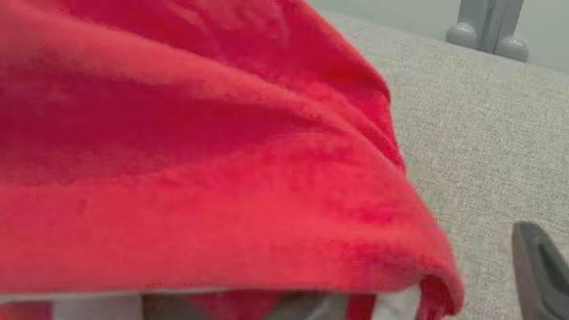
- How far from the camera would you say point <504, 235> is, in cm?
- 15.9 cm
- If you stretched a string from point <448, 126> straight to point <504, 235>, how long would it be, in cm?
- 6.8 cm
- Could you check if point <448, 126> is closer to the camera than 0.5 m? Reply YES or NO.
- YES
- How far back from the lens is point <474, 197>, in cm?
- 17.5 cm
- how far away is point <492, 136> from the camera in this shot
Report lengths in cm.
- 20.6 cm
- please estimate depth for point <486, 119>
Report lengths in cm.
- 21.8 cm
